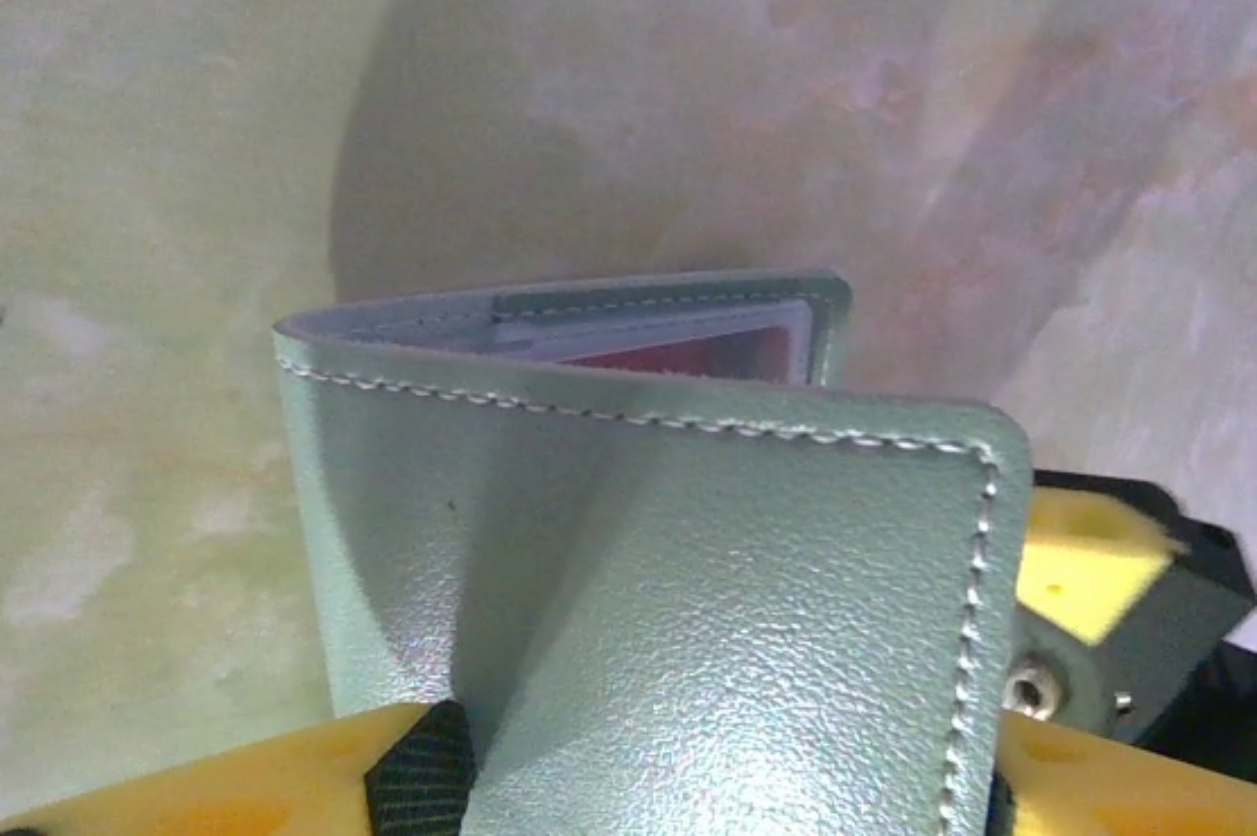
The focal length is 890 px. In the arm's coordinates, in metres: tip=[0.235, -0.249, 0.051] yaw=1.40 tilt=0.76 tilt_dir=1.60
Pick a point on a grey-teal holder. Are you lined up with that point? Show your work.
Grey-teal holder: at (704, 622)
Going straight down, the gripper lands at: (690, 692)
Offset right in the image ≈ -0.008 m
Offset up in the image ≈ 0.018 m
Image right, in the arm's axes = (cos(yaw), sin(yaw)) = (cos(1.40), sin(1.40)) = (0.170, 0.985)
Image up, in the arm's axes = (-sin(yaw), cos(yaw)) = (-0.985, 0.170)
Move = offset right · image right + offset up · image up = -0.008 · (0.170, 0.985) + 0.018 · (-0.985, 0.170) = (-0.019, -0.005) m
Goal = tip + move = (0.235, -0.249) + (-0.019, -0.005) = (0.216, -0.254) m
Distance to move = √((-0.019)² + (-0.005)²) = 0.01965 m
Lined up (within 0.02 m)? 0.01965 < 0.02, so yes
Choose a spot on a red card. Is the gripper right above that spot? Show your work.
Red card: at (681, 353)
Going straight down, the gripper lands at: (690, 692)
Offset right in the image ≈ 0.026 m
Offset up in the image ≈ 0.025 m
Image right, in the arm's axes = (cos(yaw), sin(yaw)) = (cos(1.40), sin(1.40)) = (0.170, 0.985)
Image up, in the arm's axes = (-sin(yaw), cos(yaw)) = (-0.985, 0.170)
Move = offset right · image right + offset up · image up = 0.026 · (0.170, 0.985) + 0.025 · (-0.985, 0.170) = (-0.020, 0.030) m
Goal = tip + move = (0.235, -0.249) + (-0.020, 0.030) = (0.215, -0.219) m
Distance to move = √((-0.020)² + 0.030²) = 0.036 m
Lined up (within 0.02 m)? 0.036 ≥ 0.02, so no
